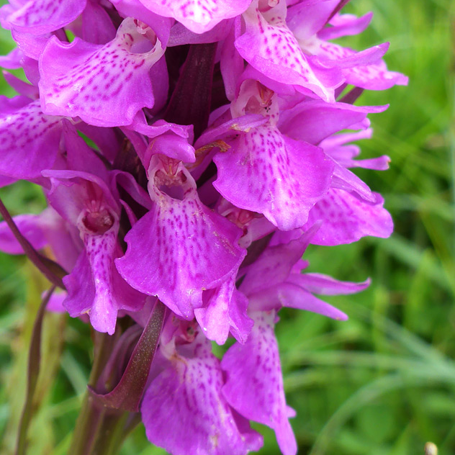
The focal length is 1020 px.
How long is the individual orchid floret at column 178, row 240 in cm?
1.7cm.
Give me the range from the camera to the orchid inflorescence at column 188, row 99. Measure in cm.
9.6cm.
